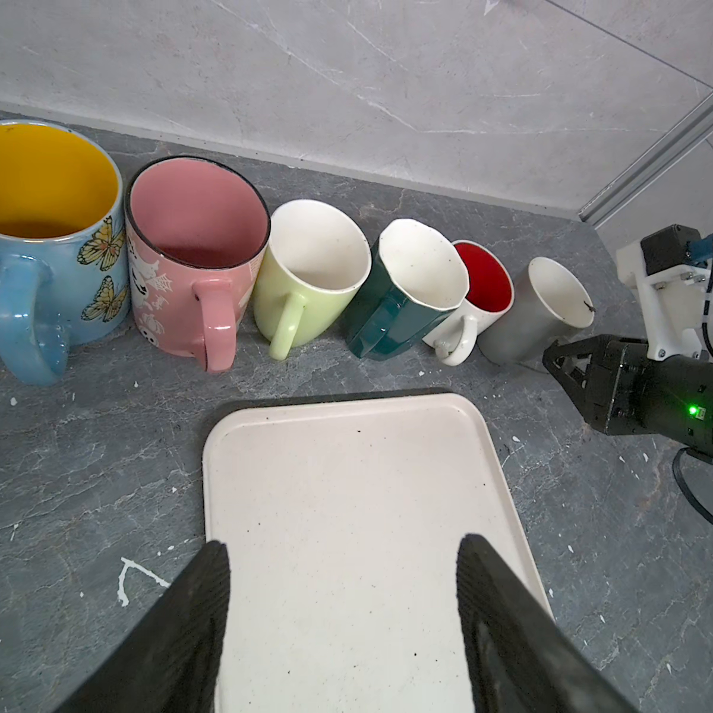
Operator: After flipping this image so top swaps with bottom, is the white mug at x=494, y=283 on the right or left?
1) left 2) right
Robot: 2)
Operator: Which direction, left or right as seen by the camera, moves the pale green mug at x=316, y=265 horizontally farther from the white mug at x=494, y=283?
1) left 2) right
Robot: 1)
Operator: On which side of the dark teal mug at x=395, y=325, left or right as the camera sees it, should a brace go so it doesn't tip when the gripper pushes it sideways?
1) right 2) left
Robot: 1)
